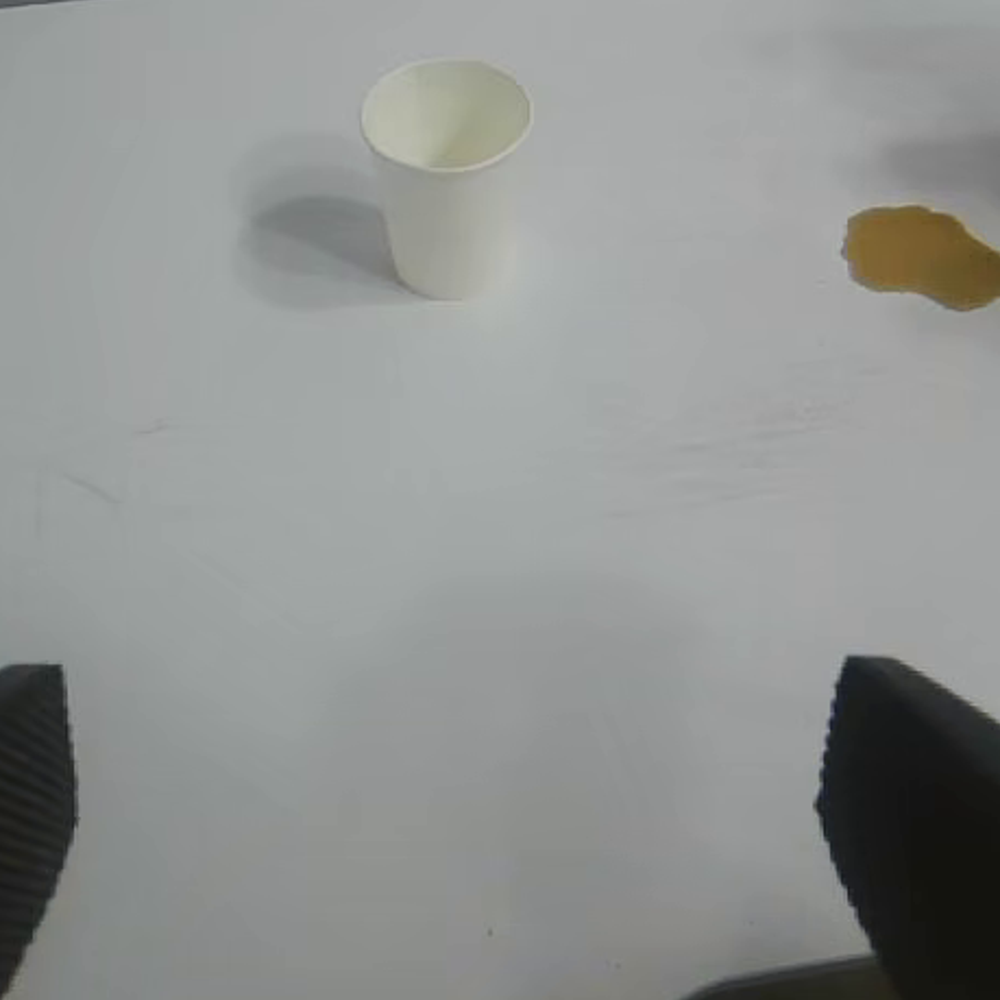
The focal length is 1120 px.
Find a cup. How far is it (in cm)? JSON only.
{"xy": [443, 123], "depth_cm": 49.5}
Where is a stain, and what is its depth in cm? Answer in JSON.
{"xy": [909, 247], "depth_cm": 52.5}
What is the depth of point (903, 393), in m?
0.471
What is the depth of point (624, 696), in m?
0.389
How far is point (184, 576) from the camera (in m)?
0.421
